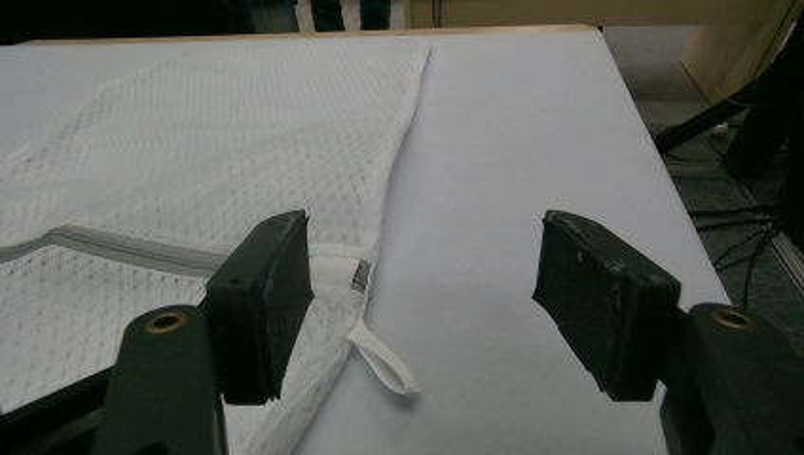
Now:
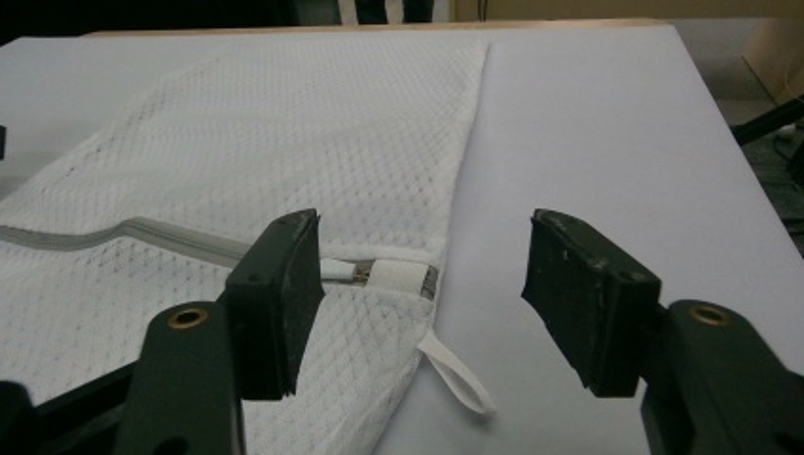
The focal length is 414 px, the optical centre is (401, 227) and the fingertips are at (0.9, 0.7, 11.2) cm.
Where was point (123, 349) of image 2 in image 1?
[49, 359]
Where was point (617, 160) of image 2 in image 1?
[546, 157]
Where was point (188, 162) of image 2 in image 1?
[124, 169]
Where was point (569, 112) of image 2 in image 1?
[504, 113]
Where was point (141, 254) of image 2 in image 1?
[69, 263]
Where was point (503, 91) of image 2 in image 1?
[441, 94]
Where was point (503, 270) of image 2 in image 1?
[433, 261]
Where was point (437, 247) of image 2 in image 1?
[369, 242]
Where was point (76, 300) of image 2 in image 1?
[1, 312]
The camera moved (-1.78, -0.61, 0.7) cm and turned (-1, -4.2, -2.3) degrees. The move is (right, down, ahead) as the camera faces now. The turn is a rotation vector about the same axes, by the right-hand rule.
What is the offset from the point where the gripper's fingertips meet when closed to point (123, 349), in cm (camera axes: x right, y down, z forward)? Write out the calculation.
Same point in image 1: (49, 359)
Lens distortion: small
With the camera's turn undone = (49, 359) rotated by (1, 4.2, 2.3) degrees = (95, 331)
Disparity in x = 95 - 123 = -28 px
Pixels from centre = 95 - 401 = -306 px
Depth = (focal length × move right - pixels from centre × move ahead) / disparity = (414 × (-1.78) - (-306) × 0.7) / (-28) = (-736.92 - (-214.2)) / (-28) = -522.72 / (-28) = 18.7 cm
Right of the camera ≈ -12.7 cm
Down from the camera ≈ 5.6 cm
Offset = (right, down, depth) - fingertips = (-12.7, 5.6, 18.7) - (0.9, 0.7, 11.2) = (-13.6, 4.9, 7.5) cm
Would the fingertips close on that exact spot? no
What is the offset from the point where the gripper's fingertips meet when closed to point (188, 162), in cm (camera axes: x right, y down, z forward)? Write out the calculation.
Same point in image 1: (124, 169)
Lens distortion: small
With the camera's turn undone = (124, 169) rotated by (1, 4.2, 2.3) degrees = (168, 154)
Disparity in x = 168 - 188 = -20 px
Pixels from centre = 168 - 401 = -233 px
Depth = (focal length × move right - pixels from centre × move ahead) / disparity = (414 × (-1.78) - (-233) × 0.7) / (-20) = (-736.92 - (-163.1)) / (-20) = -573.82 / (-20) = 28.7 cm
Right of the camera = (x - centre x) × depth / focal length = (188 - 401) × 28.7 / 414 = -14.8 cm
Down from the camera = (y - centre y) × depth / focal length = (162 - 227) × 28.7 / 414 = -4.5 cm
Offset = (right, down, depth) - fingertips = (-14.8, -4.5, 28.7) - (0.9, 0.7, 11.2) = (-15.7, -5.2, 17.5) cm
Would the fingertips close on that exact spot? no
